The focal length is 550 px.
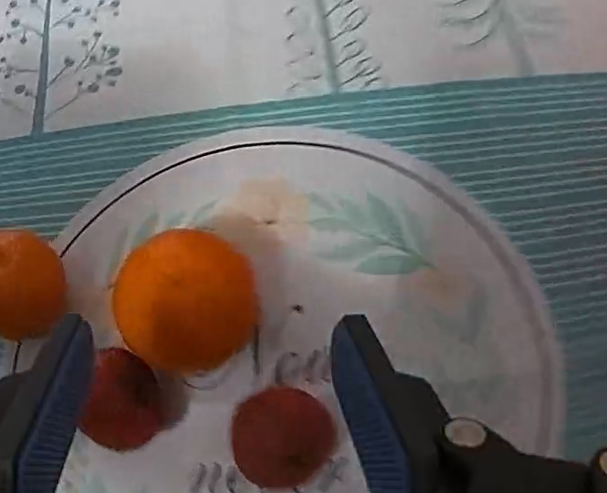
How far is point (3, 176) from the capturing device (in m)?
0.204

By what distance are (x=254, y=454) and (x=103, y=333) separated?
74mm

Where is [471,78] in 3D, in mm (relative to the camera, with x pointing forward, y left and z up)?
(202, -68, 64)

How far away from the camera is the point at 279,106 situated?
0.204 m

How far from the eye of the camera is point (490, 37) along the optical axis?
206 mm

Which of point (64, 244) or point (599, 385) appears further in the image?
point (64, 244)

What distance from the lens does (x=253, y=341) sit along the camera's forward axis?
18.2cm

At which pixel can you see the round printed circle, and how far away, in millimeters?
[506, 248], 185 millimeters

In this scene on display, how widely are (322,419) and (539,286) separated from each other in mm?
88

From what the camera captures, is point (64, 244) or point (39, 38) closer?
point (64, 244)

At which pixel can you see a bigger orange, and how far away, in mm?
[185,311], 152 mm

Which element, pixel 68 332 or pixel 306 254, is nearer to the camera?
pixel 68 332

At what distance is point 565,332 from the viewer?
0.175 meters

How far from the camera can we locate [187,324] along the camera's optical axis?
15.2 cm

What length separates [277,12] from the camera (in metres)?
0.216

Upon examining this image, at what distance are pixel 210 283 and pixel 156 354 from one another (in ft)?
0.087

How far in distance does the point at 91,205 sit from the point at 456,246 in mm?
136

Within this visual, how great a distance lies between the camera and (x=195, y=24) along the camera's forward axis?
0.217 m

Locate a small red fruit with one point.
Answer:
[283, 436]

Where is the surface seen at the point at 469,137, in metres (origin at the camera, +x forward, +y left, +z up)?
(0.196, -0.063, 0.039)
